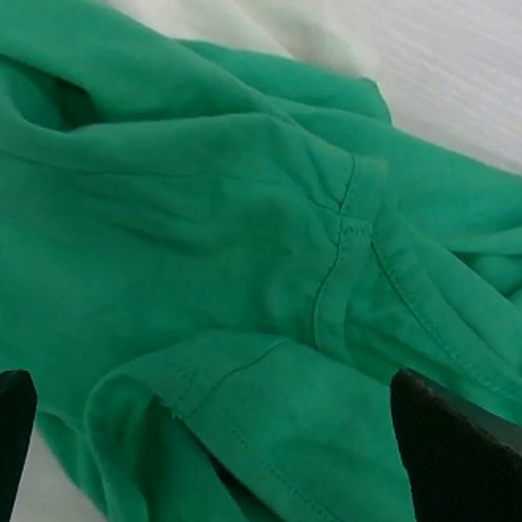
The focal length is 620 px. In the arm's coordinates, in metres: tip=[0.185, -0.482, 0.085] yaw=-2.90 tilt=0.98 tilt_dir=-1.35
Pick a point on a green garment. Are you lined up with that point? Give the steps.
Green garment: at (199, 234)
Going straight down, the gripper lands at: (205, 384)
Error right in the image ≈ -0.002 m
Error up in the image ≈ 0.040 m
Image right, in the arm's axes = (cos(yaw), sin(yaw)) = (cos(-2.90), sin(-2.90)) = (-0.971, -0.239)
Image up, in the arm's axes = (-sin(yaw), cos(yaw)) = (0.239, -0.971)
Move = error right × image right + error up × image up = -0.002 × (-0.971, -0.239) + 0.040 × (0.239, -0.971) = (0.012, -0.038) m
Goal = tip + move = (0.185, -0.482) + (0.012, -0.038) = (0.197, -0.520) m
Distance to move = √(0.012² + (-0.038)²) = 0.040 m
Lined up (within 0.02 m)? 0.040 ≥ 0.02, so no
